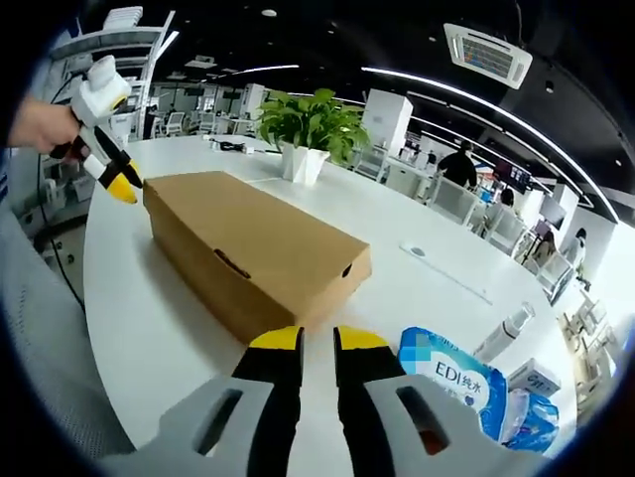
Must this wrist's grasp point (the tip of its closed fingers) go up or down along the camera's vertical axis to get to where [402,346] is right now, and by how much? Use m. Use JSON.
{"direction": "down", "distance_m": 0.065}

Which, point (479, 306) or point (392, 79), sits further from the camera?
point (392, 79)

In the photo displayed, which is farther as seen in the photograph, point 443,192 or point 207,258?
point 443,192

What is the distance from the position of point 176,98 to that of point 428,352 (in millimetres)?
7618

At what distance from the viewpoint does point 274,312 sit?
0.441 ft

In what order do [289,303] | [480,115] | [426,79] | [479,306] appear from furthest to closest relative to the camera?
[480,115]
[426,79]
[479,306]
[289,303]

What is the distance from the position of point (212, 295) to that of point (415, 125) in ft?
22.853

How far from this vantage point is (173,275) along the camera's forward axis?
231 mm

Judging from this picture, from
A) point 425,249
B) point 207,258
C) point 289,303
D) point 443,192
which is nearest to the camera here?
point 289,303

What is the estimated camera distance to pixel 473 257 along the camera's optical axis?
551 millimetres

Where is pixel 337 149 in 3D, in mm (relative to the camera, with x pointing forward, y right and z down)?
(637, 61, -278)

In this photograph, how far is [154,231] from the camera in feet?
0.834

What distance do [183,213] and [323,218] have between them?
35.6cm

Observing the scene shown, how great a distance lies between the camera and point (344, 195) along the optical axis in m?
0.710

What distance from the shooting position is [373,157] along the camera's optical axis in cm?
311.3

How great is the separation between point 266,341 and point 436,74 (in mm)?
4463

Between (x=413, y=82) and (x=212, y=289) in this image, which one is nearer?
(x=212, y=289)

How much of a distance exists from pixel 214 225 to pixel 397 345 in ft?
0.842

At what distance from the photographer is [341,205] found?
0.617 meters

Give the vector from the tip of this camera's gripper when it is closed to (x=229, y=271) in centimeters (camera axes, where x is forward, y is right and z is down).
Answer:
(2.1, -8.0, -2.8)

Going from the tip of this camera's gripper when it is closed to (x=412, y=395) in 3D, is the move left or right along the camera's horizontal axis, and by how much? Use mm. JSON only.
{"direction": "right", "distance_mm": 19}

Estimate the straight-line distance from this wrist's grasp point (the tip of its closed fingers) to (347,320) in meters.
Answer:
0.140

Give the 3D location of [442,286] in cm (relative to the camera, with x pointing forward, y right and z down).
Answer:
(36.8, 25.3, 10.5)

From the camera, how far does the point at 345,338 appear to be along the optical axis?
0.316ft

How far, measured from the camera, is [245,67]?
4385 millimetres

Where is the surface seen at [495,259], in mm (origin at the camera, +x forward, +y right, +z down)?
(605, 698, 97)

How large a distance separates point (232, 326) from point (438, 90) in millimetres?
5487
